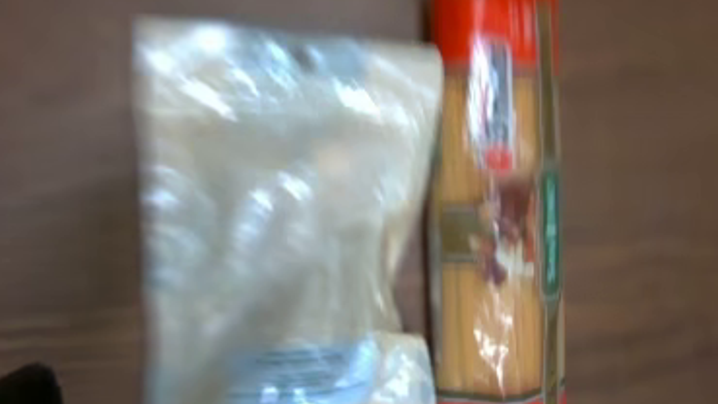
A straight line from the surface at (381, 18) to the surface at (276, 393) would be 217 mm long.
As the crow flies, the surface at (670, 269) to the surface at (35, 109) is 394 mm.
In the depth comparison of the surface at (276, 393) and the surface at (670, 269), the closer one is the surface at (276, 393).
